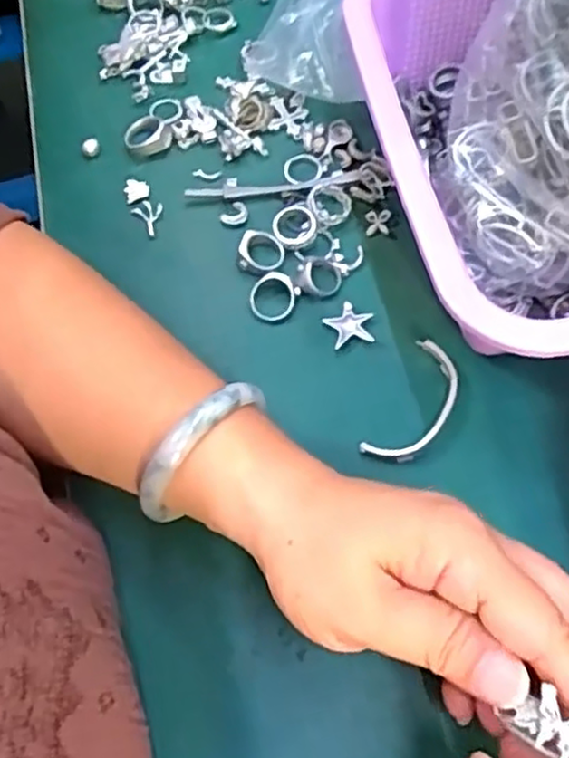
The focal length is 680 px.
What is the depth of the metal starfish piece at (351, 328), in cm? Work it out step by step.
Opposite edges: (322, 318), (371, 318)
Physical size ≈ 2.5 cm
Apparent size = 371 - 322 = 49 px
Depth = focal length * physical size / apparent size = 680 * 2.5 / 49 = 34.7 cm
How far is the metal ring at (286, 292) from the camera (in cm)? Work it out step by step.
Opposite edges: (273, 271), (273, 323)
Physical size ≈ 2.7 cm
Apparent size = 323 - 271 = 52 px
Depth = focal length * physical size / apparent size = 680 * 2.7 / 52 = 35.3 cm
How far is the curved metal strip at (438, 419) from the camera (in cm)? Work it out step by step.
Opposite edges: (440, 346), (377, 459)
Physical size ≈ 6.0 cm
Apparent size = sqrt((440 - 377)^2 + (459 - 346)^2) = 129 px
Depth = focal length * physical size / apparent size = 680 * 6.0 / 129 = 31.6 cm
